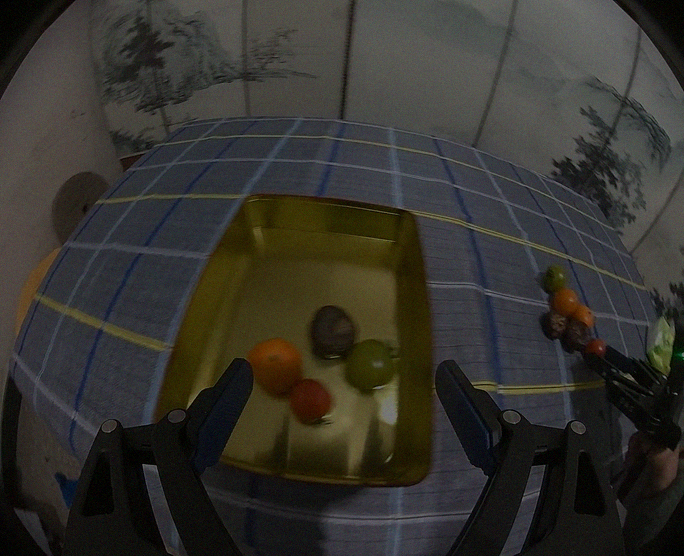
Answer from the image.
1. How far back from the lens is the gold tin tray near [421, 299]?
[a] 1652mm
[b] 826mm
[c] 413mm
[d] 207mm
[d] 207mm
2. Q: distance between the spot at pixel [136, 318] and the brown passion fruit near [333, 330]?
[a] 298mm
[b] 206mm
[b] 206mm
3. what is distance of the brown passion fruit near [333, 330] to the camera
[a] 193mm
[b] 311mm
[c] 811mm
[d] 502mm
[a] 193mm
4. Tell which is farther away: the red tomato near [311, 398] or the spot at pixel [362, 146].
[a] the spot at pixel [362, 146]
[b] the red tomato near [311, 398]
[a] the spot at pixel [362, 146]
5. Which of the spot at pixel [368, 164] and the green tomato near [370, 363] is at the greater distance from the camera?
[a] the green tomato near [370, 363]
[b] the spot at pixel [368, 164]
[b] the spot at pixel [368, 164]
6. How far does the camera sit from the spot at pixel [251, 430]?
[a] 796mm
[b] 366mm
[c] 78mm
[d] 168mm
[d] 168mm
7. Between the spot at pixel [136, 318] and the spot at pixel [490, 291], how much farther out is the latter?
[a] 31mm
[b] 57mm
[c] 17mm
[b] 57mm
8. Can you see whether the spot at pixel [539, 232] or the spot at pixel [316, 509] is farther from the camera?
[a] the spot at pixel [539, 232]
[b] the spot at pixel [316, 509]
[a] the spot at pixel [539, 232]
